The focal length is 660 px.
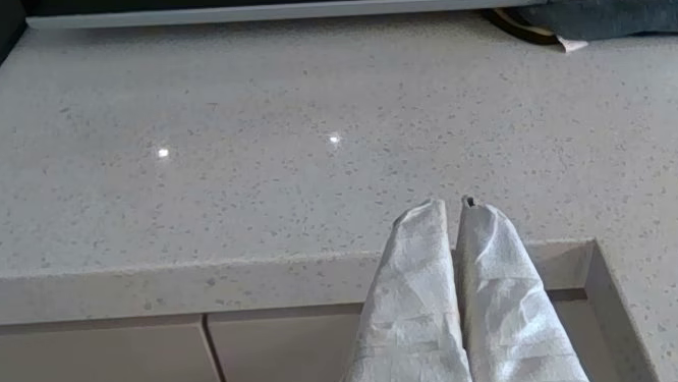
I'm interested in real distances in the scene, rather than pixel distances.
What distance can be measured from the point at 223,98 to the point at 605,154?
0.846 ft

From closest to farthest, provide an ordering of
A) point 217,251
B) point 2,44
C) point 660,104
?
point 217,251
point 660,104
point 2,44

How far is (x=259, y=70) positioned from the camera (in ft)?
1.627

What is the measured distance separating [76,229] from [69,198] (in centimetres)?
3.2

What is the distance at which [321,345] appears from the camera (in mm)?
390

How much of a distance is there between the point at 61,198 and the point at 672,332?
13.49 inches

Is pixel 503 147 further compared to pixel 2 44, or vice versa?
pixel 2 44

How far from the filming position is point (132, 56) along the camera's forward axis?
52.3cm

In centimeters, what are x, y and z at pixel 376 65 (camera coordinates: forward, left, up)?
(49.2, -2.8, 9.1)

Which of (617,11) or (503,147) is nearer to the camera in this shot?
(503,147)

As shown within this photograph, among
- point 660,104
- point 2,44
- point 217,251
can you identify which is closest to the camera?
point 217,251

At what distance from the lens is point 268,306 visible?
1.180 ft

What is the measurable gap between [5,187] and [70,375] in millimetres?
120

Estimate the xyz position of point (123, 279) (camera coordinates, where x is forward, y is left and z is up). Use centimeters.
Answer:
(35.2, 11.3, -4.7)

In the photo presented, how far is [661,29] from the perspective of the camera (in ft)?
1.645

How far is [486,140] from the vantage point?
1.365 ft

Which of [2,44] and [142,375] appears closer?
[142,375]

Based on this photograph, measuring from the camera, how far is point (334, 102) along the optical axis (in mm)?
459

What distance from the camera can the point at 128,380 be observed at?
0.409 m

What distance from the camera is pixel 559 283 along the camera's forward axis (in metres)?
0.350

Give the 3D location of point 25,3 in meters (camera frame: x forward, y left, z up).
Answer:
(0.493, 0.220, 0.131)

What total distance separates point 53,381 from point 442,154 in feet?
0.911

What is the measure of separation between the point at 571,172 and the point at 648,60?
6.20 inches
